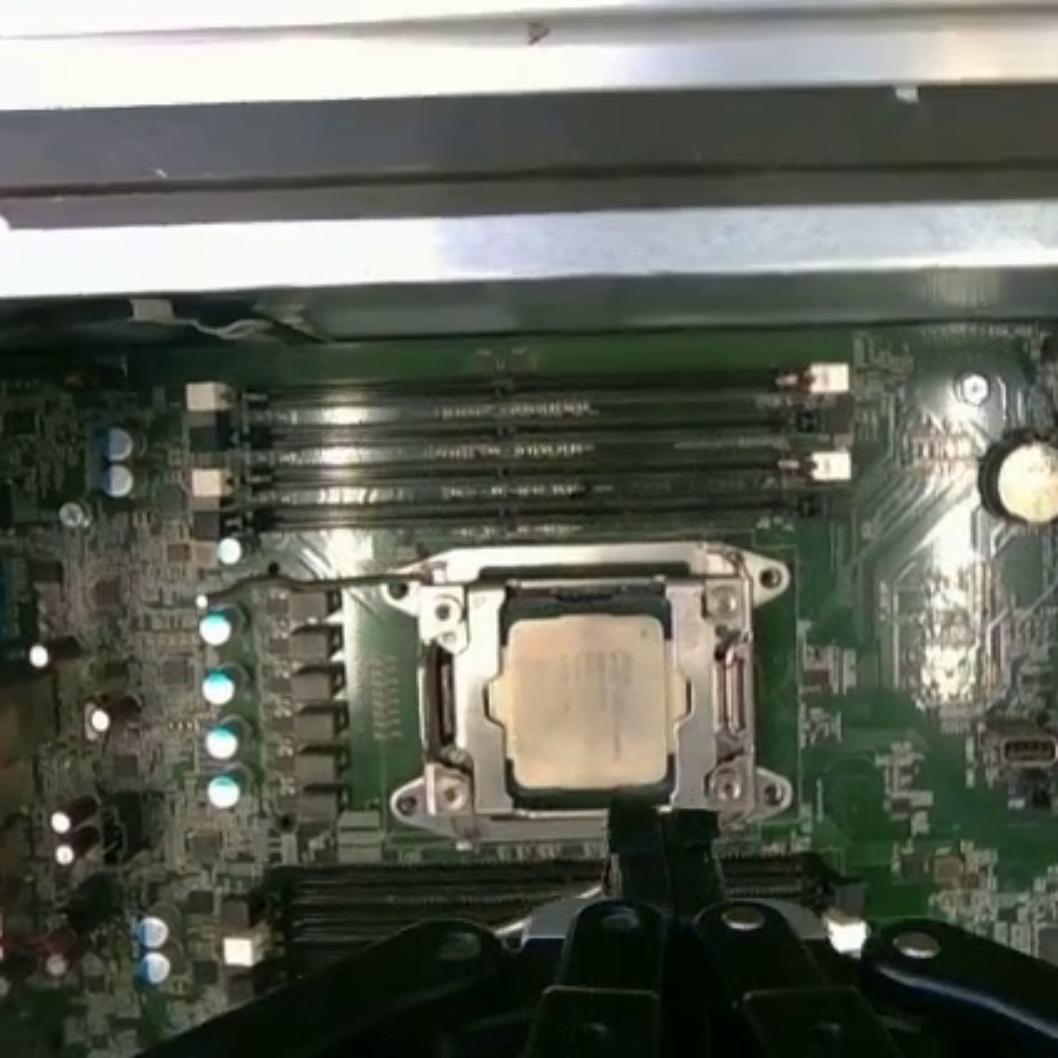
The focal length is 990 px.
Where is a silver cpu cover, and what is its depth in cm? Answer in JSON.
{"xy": [587, 669], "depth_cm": 24.4}
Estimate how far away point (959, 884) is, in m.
0.26
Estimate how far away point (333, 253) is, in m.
0.10
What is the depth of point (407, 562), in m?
0.25
